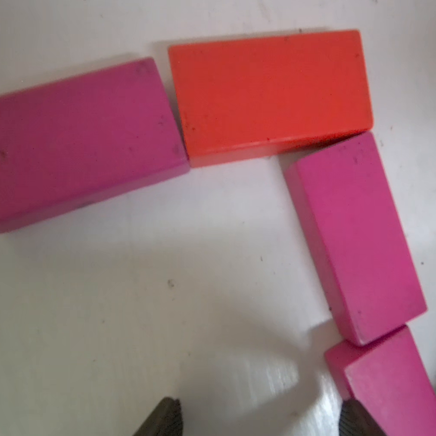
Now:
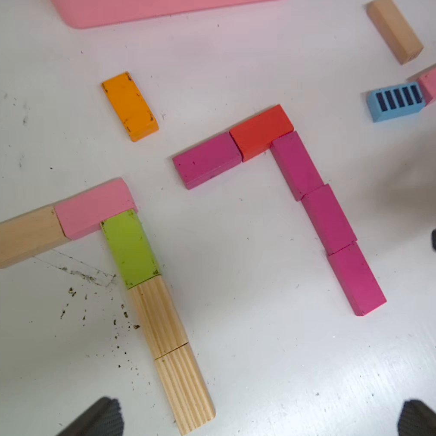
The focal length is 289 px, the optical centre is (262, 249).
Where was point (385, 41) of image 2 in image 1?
out of view
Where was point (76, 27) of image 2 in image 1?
out of view
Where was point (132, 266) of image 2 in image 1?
out of view
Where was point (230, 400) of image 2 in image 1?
out of view
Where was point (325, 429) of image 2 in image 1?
out of view
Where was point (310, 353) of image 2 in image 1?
out of view
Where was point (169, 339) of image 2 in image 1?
out of view
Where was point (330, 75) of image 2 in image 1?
out of view
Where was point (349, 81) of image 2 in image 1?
out of view
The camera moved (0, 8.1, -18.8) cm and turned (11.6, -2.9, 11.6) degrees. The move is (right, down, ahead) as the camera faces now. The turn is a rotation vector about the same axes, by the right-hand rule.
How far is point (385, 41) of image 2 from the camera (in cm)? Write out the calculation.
In image 1: out of view, so can't triangulate
Depth by eye ≈ 33.8 cm
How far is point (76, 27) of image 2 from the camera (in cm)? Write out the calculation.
In image 1: out of view, so can't triangulate
Depth by eye ≈ 28.8 cm
